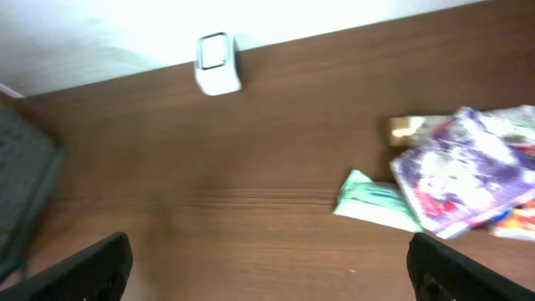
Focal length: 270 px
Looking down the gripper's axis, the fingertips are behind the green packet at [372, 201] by 0.259 m.
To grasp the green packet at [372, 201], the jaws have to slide right.
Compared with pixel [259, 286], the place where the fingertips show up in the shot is higher.
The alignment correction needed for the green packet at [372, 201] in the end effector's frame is 0.156 m right and 0.163 m down.
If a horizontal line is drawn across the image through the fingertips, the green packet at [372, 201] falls above it.
